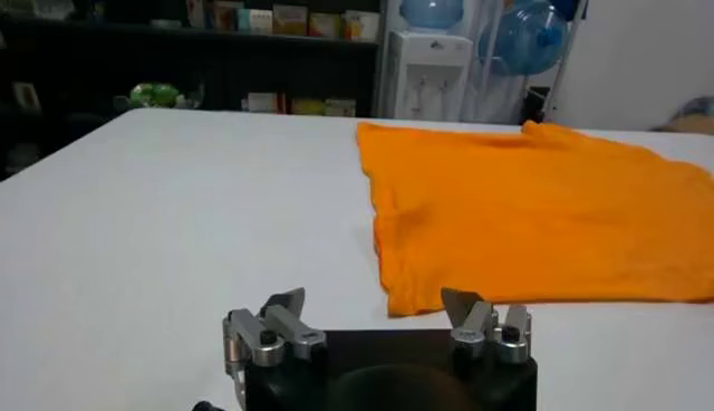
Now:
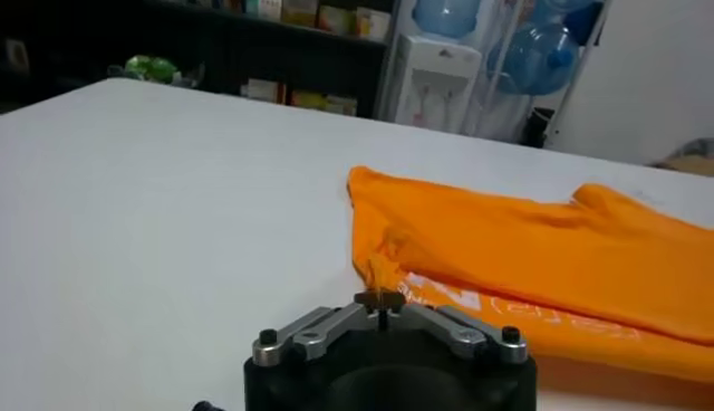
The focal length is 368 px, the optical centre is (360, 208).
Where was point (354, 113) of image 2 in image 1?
[353, 114]
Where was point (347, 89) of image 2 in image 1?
[344, 92]
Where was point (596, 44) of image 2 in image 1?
[583, 17]
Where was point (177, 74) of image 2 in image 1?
[180, 97]
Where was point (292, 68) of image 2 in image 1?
[289, 77]
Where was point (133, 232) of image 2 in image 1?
[191, 242]
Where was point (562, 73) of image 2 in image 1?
[553, 49]
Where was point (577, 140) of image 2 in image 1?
[575, 114]
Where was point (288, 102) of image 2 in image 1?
[288, 111]
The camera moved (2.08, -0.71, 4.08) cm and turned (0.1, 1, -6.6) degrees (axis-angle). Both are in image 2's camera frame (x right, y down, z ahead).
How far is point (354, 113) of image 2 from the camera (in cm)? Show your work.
Same point in image 1: (353, 114)
Lens distortion: small
Without the rotation = (353, 114) rotated by (-0.1, -1, 6.6) degrees = (357, 114)
Shift in x = 357 - 354 = 3 px, too small to triangulate
Estimated depth ~ 179.9 cm
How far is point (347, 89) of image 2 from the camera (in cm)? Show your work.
Same point in image 1: (344, 92)
Lens distortion: small
Without the rotation = (344, 92) rotated by (-0.1, -1, 6.6) degrees = (351, 91)
Shift in x = 351 - 347 = 4 px, too small to triangulate
Estimated depth ~ 184.4 cm
